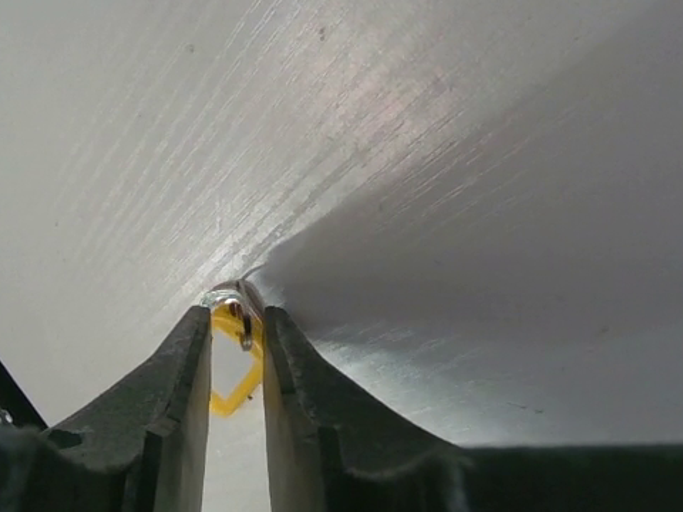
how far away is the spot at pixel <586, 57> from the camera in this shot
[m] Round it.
The depth is 0.09 m.
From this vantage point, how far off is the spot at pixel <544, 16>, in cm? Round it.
The depth is 9 cm.
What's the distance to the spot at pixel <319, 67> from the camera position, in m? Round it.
Estimated at 0.11 m.
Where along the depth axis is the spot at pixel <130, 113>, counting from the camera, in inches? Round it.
The spot at pixel <130, 113> sits about 6 in away.
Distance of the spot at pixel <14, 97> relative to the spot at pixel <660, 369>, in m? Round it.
Estimated: 0.17 m.
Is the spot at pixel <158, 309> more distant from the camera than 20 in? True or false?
false
